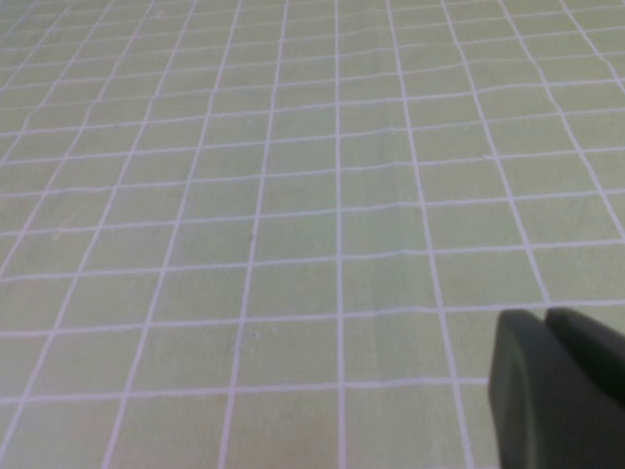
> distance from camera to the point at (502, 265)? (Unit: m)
0.333
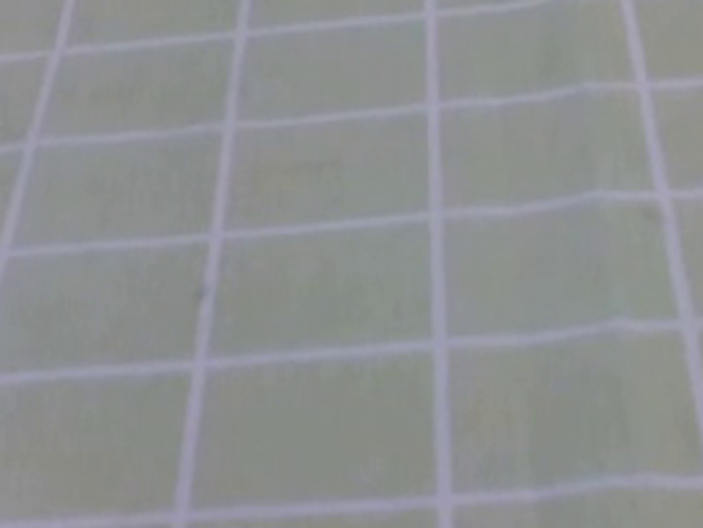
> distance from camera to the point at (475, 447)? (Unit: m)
0.328
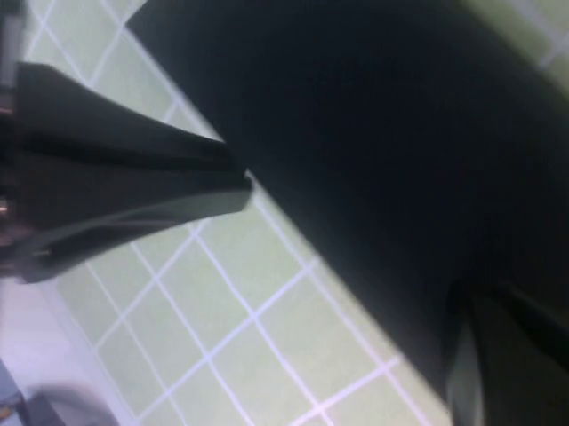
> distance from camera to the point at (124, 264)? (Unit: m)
0.285
